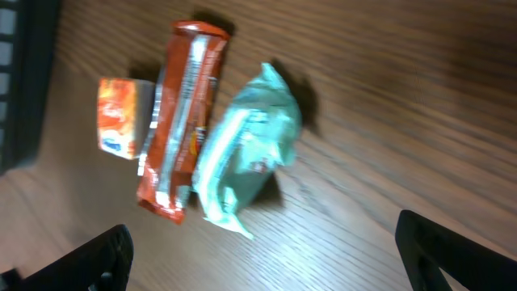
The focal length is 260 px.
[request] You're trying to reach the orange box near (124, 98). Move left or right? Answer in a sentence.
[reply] The side of the gripper that the orange box is on is the left.
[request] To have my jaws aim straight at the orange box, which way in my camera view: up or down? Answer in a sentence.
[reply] To face the orange box head-on, the arm should shift in its camera frame up.
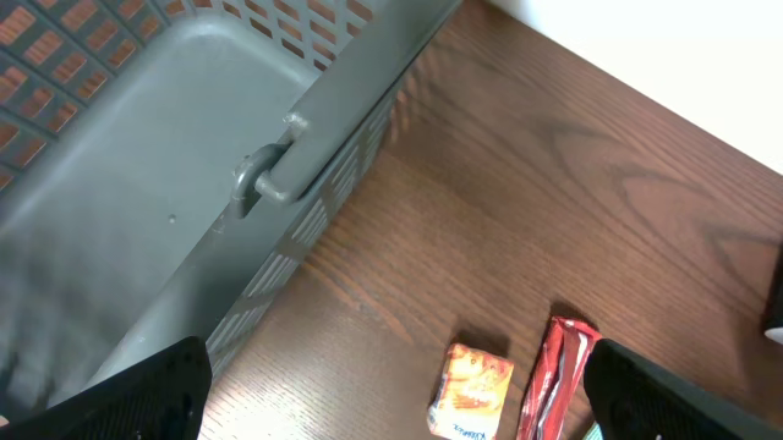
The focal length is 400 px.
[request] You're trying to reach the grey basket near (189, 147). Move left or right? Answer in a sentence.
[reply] The side of the gripper that the grey basket is on is the left.
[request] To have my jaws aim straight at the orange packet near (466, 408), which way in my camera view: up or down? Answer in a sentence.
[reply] To face the orange packet near (466, 408) head-on, the arm should shift in its camera frame down.
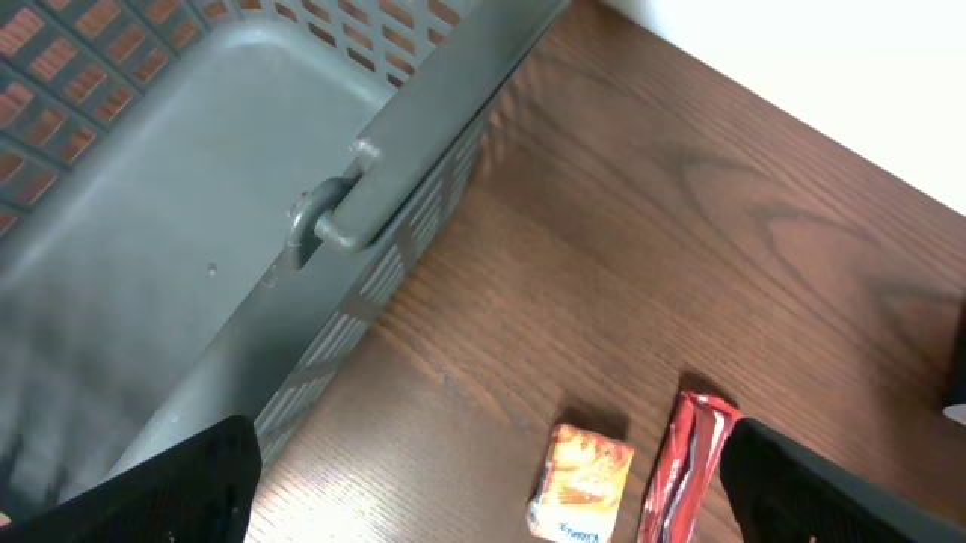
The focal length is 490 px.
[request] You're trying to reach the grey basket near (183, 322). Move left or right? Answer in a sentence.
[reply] The side of the gripper that the grey basket is on is the left.
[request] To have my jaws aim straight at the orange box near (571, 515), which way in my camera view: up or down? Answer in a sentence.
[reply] To face the orange box head-on, the arm should shift in its camera frame down.
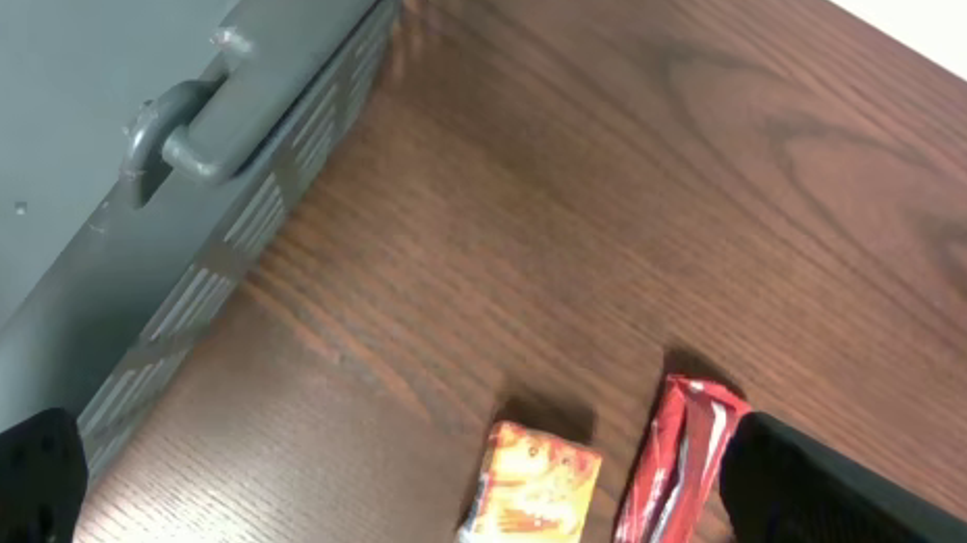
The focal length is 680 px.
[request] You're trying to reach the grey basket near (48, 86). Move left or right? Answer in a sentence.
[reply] The side of the gripper that the grey basket is on is the left.
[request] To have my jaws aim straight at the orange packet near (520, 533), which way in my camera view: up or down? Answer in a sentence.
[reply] To face the orange packet near (520, 533) head-on, the arm should shift in its camera frame down.
